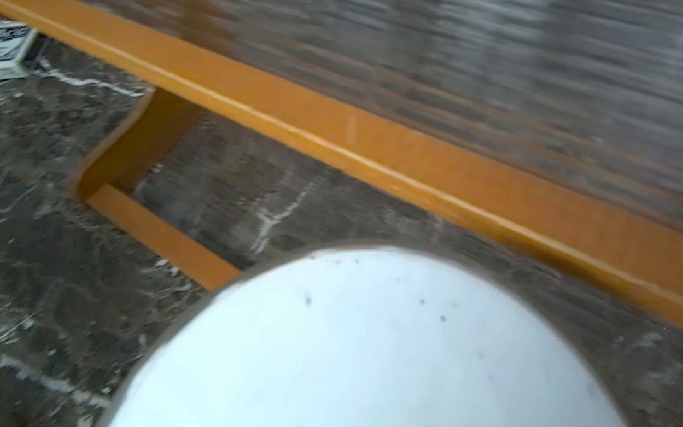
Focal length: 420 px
- Is the distance from the camera to pixel column 107, row 107 smaller than the distance from the camera to pixel column 39, row 354? (yes/no)
= no
- Along the viewing direction, how far away is pixel column 304, row 361 in inches? Number only.
= 2.7
- Tell me how far it is between pixel column 107, row 107 and pixel column 148, row 218. Answer in inches. Number only.
= 6.8
- Which is the closer of the two, pixel column 229, row 93 or pixel column 148, row 218?
= pixel column 229, row 93
